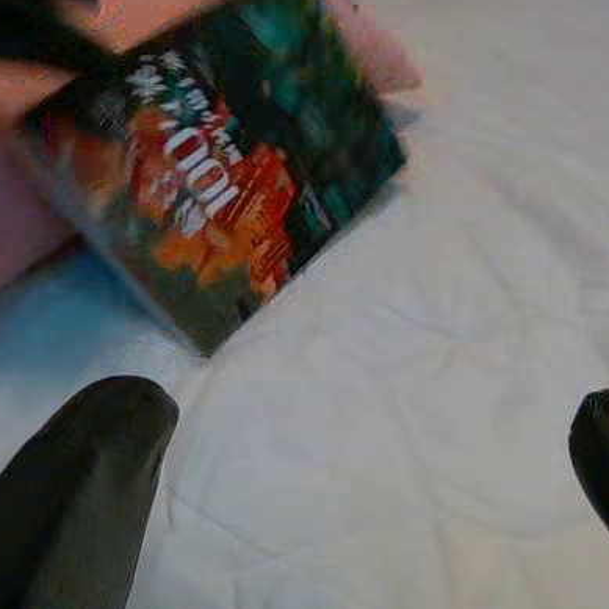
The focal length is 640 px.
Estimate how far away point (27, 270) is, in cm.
34.8
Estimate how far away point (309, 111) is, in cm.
36.8
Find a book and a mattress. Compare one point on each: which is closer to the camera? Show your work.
Book: at (237, 140), depth ~ 34.2 cm
Mattress: at (379, 551), depth ~ 25.1 cm
Compare the depths: 25.1 < 34.2
Closer to the camera: mattress
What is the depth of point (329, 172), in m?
0.373
